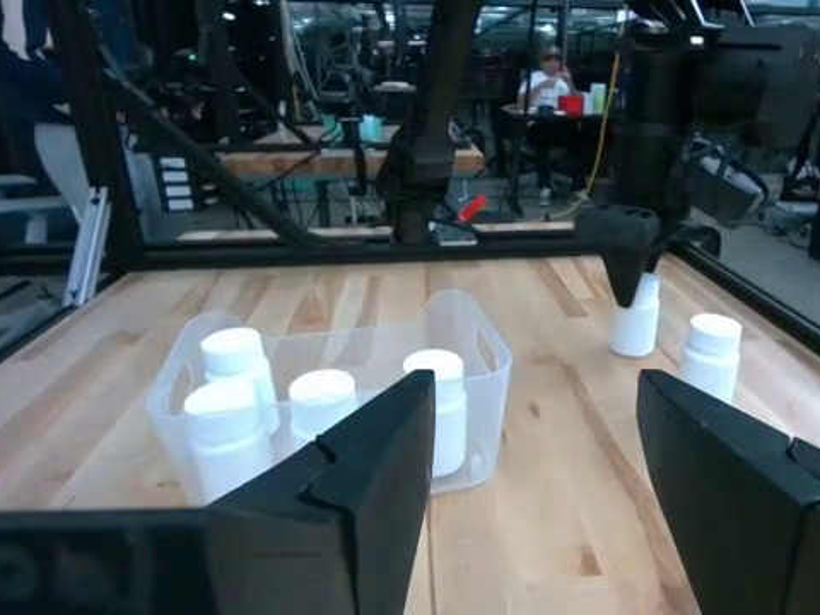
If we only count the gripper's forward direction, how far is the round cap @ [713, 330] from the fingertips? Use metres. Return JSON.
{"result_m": 0.269}

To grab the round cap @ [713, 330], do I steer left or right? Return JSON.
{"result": "right"}

